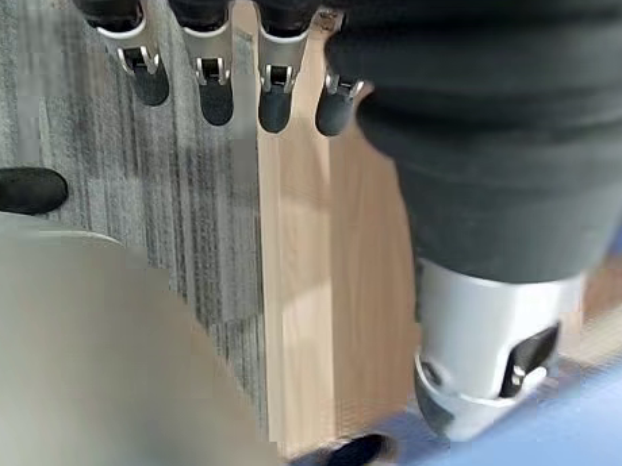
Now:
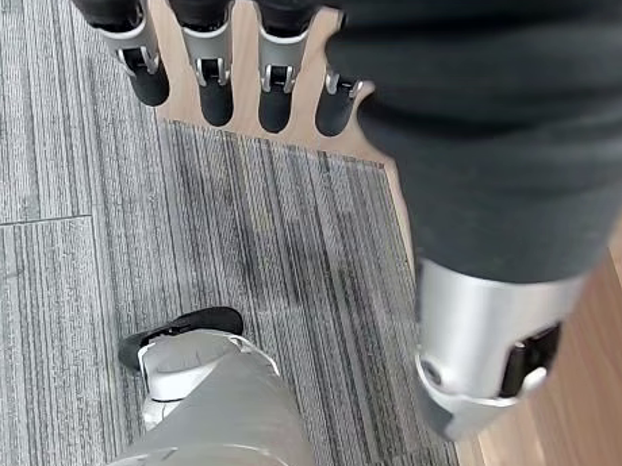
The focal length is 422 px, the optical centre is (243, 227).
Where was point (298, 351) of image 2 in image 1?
[129, 224]
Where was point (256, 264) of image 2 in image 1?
[90, 123]
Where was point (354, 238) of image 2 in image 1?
hidden
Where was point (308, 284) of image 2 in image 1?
[151, 156]
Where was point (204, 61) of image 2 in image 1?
on the gripper
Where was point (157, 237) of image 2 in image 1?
out of view
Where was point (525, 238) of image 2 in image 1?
on the gripper
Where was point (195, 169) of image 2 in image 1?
out of view
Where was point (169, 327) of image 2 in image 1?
out of view
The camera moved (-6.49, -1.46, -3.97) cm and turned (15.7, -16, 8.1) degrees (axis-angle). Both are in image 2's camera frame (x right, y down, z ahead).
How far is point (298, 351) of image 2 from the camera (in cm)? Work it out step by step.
Match in image 1: (129, 224)
Lens distortion: small
With the camera's turn undone = (129, 224) rotated by (-15.7, 16, -8.1) degrees = (257, 349)
Parallax in x = 257 - 298 = -41 px
Pixels from centre = 257 - 243 = 14 px
Depth = (focal length * move right - pixels from centre * move ahead) / parallax = (422 * (-6.49) - 14 * (-3.97)) / (-41) = (-2738.78 - (-55.58)) / (-41) = -2683.2 / (-41) = 65.4 cm
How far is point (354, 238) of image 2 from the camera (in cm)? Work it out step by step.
Match in image 1: hidden, so can't triangulate
Depth ≈ 71.7 cm
